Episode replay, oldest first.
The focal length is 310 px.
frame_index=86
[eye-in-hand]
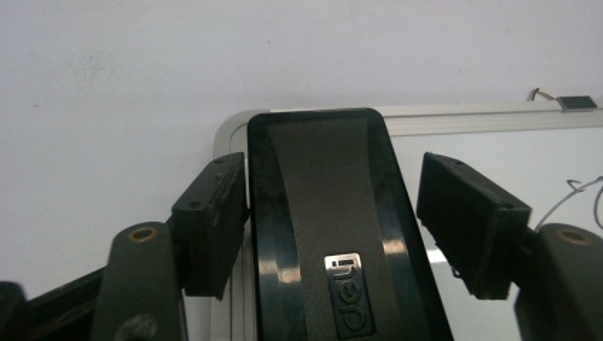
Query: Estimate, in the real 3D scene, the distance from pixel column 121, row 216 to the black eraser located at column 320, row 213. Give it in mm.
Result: 92 mm.
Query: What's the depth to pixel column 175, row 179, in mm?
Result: 136 mm.
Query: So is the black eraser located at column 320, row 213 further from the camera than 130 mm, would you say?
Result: No.
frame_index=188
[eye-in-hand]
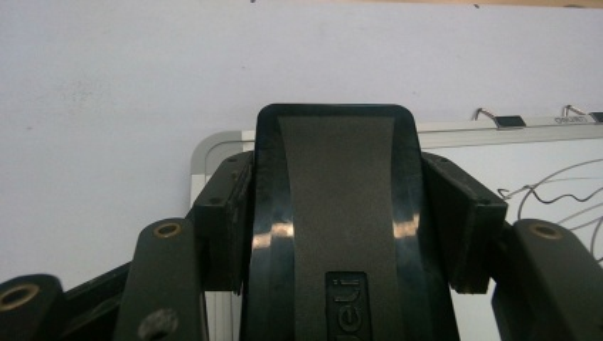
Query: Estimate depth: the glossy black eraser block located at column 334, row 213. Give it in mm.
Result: 77 mm.
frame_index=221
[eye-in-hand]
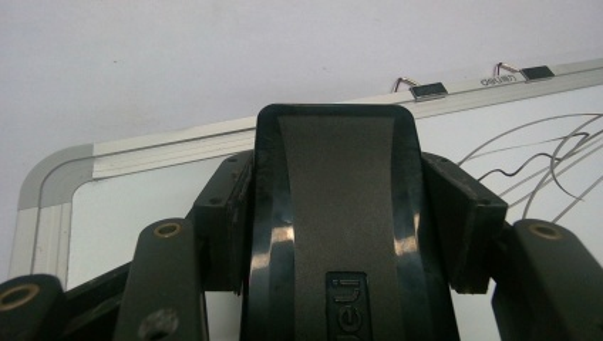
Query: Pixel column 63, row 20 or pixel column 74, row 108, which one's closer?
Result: Pixel column 74, row 108.
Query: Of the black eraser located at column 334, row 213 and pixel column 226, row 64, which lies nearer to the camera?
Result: The black eraser located at column 334, row 213.
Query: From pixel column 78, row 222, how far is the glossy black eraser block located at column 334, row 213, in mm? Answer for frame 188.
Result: 129 mm.
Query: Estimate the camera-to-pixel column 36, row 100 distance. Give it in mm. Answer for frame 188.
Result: 175 mm.
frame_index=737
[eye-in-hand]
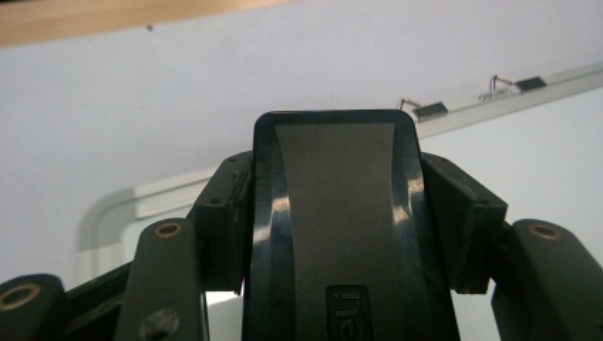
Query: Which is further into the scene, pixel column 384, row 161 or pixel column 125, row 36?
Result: Pixel column 125, row 36.
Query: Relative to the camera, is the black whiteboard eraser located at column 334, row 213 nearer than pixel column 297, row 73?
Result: Yes.
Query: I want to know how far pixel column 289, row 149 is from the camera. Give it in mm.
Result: 87 mm.
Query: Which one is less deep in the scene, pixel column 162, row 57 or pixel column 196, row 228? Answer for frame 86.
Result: Pixel column 196, row 228.
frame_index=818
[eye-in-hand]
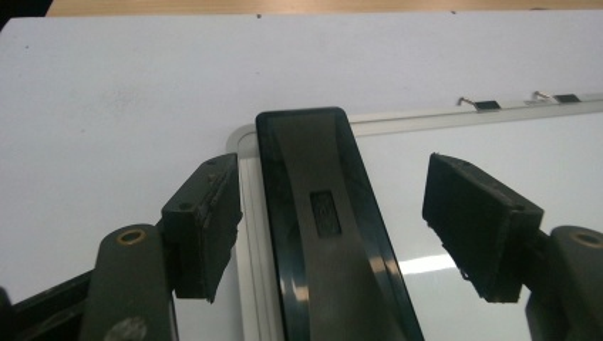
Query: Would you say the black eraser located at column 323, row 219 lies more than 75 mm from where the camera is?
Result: Yes.
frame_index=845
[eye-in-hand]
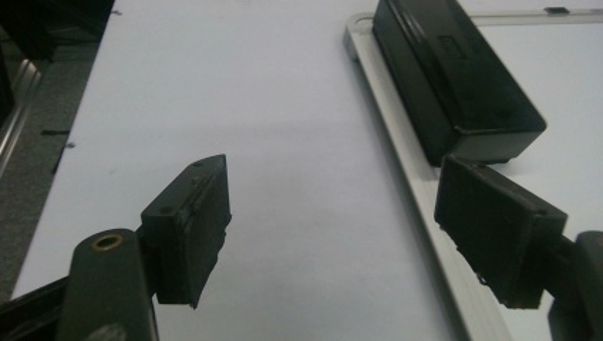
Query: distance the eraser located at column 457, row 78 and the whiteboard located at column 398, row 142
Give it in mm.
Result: 44 mm.
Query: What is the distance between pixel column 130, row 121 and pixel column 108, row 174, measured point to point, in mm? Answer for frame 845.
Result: 35 mm.
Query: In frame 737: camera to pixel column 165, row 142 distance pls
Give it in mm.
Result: 174 mm.
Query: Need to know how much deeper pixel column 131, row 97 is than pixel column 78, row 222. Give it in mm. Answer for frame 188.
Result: 41 mm.
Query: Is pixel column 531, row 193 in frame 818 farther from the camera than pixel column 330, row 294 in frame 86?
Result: Yes.
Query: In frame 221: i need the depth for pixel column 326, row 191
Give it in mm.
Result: 81 mm.
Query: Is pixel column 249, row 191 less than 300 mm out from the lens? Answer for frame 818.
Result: Yes.
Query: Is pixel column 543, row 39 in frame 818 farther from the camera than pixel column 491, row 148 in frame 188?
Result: Yes.
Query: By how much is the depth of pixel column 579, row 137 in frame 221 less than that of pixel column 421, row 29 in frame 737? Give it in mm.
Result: 69 mm.
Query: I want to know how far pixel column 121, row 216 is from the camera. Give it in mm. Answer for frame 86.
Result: 126 mm.
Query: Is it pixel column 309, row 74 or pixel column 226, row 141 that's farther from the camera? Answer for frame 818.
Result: Pixel column 309, row 74.
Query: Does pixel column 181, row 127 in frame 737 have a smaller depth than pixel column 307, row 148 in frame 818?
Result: No.
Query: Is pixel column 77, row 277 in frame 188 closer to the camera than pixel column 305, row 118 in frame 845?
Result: Yes.
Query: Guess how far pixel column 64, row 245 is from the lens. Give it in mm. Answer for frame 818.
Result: 154 mm.
